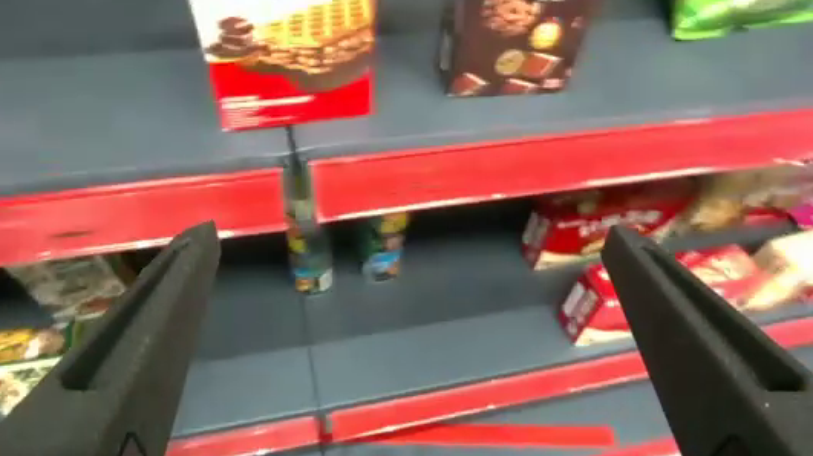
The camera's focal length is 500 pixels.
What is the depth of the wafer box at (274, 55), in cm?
31.5
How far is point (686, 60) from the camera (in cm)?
43.4
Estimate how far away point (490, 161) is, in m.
0.38
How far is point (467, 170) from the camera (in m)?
0.38
